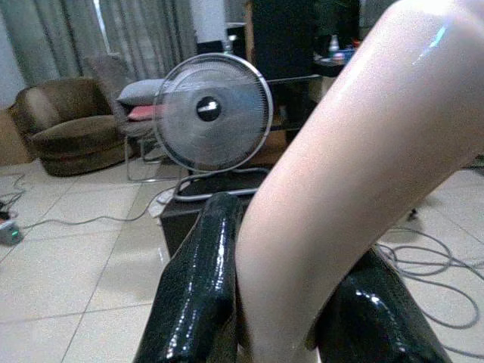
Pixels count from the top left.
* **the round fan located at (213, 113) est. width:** 41.4 centimeters
